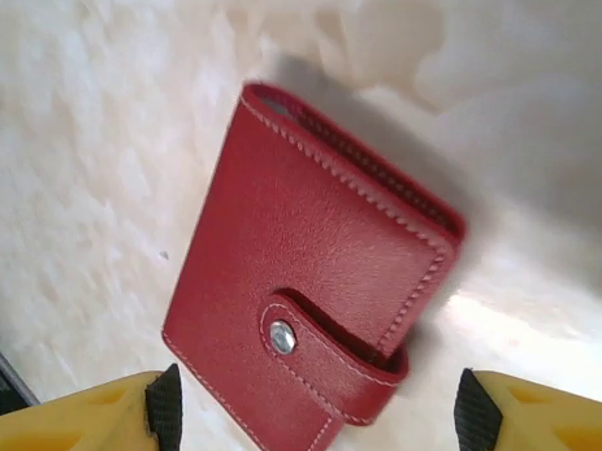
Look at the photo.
[INFO] the spot at (488, 428) depth value: 7.8 centimeters
[INFO] the snapped-shut card holder at (308, 315) depth value: 14.1 centimeters
[INFO] the spot at (164, 164) depth value: 20.2 centimeters
[INFO] the spot at (317, 89) depth value: 14.5 centimeters
[INFO] the spot at (287, 242) depth value: 14.3 centimeters
[INFO] the spot at (299, 273) depth value: 14.3 centimeters
[INFO] the spot at (492, 186) camera range: 11.9 centimeters
[INFO] depth of the spot at (408, 267): 12.2 centimeters
